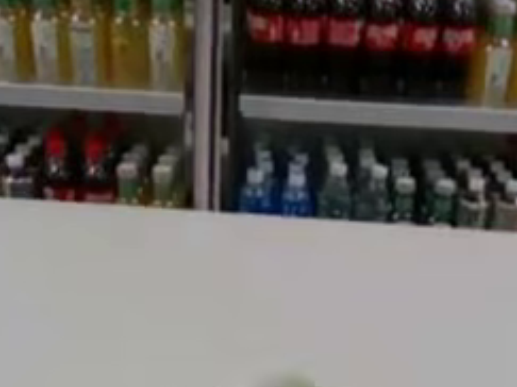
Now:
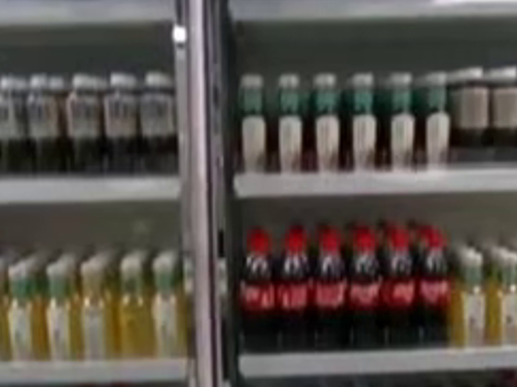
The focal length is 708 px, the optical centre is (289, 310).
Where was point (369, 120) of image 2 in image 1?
out of view
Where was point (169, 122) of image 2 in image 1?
out of view
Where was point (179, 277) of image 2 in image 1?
[179, 0]
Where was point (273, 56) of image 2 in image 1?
out of view
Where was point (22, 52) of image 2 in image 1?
out of view
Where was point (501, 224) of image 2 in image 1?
out of view
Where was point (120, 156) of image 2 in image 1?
out of view
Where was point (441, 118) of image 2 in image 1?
out of view
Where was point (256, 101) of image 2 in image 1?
out of view
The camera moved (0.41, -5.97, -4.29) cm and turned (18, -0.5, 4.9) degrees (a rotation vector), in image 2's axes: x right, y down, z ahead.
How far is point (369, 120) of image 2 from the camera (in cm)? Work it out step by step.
In image 1: out of view, so can't triangulate
Depth ≈ 140.6 cm
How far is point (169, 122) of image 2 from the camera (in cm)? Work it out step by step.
In image 1: out of view, so can't triangulate
Depth ≈ 141.2 cm
